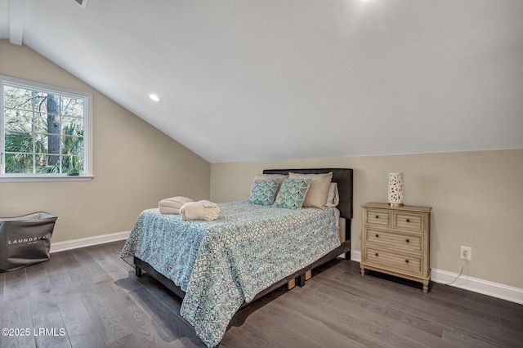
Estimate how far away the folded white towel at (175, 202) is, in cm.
232.4
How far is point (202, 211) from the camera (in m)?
2.06
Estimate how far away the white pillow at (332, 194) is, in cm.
300.8
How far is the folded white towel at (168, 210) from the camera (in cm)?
230.6
